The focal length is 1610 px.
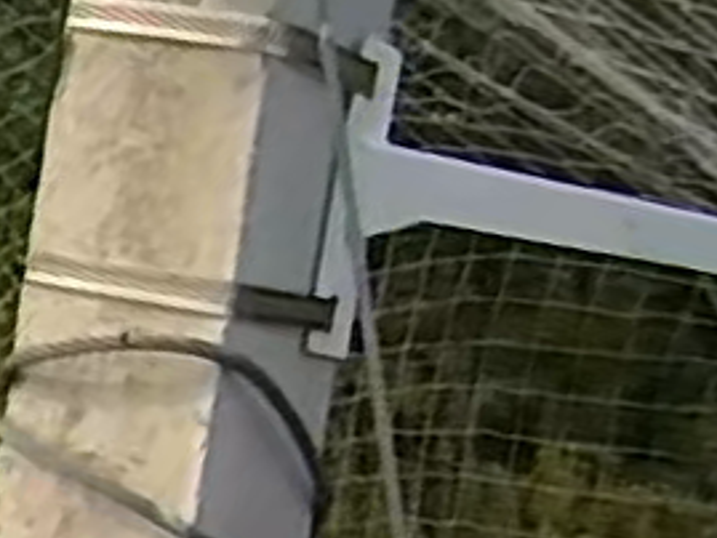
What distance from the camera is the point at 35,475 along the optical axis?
564 millimetres

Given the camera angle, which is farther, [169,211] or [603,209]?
[603,209]

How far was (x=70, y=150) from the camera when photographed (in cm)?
57.0

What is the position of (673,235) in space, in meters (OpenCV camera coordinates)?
(0.125, -0.013, 0.645)

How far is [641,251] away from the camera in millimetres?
646

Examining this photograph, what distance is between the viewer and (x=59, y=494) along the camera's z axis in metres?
0.559

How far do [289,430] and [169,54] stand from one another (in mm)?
138

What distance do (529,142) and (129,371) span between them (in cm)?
24.0

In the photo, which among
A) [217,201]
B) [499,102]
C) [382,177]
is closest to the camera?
[217,201]

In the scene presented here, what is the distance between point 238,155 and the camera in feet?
1.757

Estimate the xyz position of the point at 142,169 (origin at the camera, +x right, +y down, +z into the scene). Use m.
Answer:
(-0.075, -0.035, 0.556)

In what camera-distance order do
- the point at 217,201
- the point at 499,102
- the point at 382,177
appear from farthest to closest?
1. the point at 499,102
2. the point at 382,177
3. the point at 217,201

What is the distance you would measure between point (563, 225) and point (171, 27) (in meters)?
0.174

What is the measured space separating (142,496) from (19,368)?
2.70 inches

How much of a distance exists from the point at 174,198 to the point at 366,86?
89mm

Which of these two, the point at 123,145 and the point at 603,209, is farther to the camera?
the point at 603,209

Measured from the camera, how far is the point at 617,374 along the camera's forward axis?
2.317 ft

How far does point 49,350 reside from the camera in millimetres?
558

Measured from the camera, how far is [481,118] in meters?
0.704

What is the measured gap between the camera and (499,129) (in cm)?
70.6

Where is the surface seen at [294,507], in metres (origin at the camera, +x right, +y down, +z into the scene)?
(-0.023, 0.087, 0.588)

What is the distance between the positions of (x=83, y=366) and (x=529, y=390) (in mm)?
241
